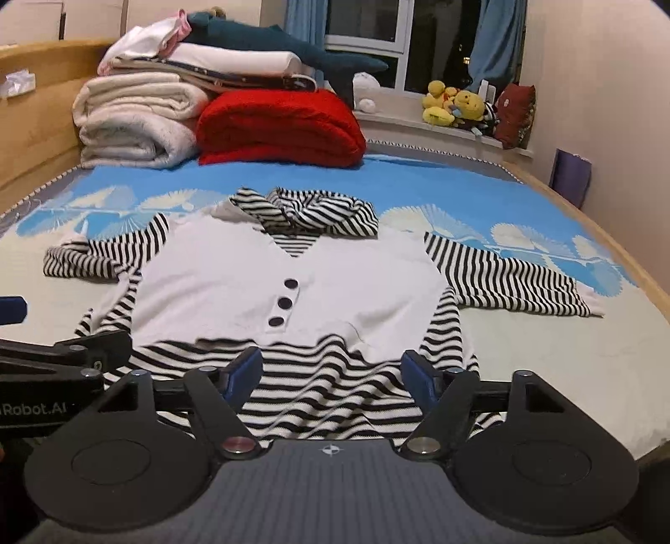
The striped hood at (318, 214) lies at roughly 59.7 centimeters from the camera.
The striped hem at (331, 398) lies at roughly 30.6 centimeters from the camera.
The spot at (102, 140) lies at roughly 90.3 centimeters from the camera.
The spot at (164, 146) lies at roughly 90.1 centimeters from the camera.
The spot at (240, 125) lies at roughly 91.6 centimeters from the camera.
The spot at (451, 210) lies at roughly 81.8 centimeters from the camera.
